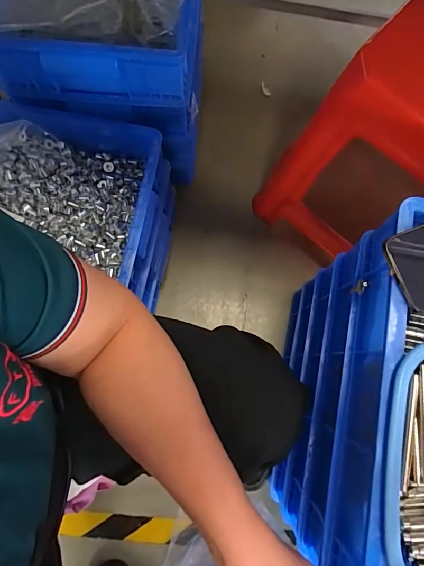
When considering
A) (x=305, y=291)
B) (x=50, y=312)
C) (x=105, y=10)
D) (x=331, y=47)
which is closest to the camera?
(x=50, y=312)

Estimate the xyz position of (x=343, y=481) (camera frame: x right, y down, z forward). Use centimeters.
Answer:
(14.1, 20.7, 40.6)

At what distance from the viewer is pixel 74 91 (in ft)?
1.897

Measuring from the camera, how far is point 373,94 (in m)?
0.444

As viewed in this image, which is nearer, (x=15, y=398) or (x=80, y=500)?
(x=15, y=398)

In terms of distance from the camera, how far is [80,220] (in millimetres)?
604

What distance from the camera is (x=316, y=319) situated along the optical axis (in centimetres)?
63.5

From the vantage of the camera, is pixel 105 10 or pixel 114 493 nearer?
pixel 105 10

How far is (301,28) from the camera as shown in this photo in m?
1.014

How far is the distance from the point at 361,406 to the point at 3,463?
33.1cm

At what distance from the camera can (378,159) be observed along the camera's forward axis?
0.739 meters

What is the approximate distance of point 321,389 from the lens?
525 millimetres

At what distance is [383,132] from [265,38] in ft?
2.626

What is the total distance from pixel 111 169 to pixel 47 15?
226 millimetres

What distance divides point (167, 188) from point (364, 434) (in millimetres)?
531

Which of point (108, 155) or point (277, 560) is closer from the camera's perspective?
point (277, 560)

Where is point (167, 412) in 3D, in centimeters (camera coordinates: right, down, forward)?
(-3.6, 10.9, 33.9)

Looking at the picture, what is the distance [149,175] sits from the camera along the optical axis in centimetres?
57.5

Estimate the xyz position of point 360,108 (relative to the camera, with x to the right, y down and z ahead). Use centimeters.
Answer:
(19.8, -23.3, 46.6)

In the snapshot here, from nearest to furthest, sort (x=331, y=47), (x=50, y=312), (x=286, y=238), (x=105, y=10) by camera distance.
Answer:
(x=50, y=312) < (x=105, y=10) < (x=286, y=238) < (x=331, y=47)

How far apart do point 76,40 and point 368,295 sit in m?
0.512

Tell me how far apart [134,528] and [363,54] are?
2.923ft

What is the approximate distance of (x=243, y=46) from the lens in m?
1.105
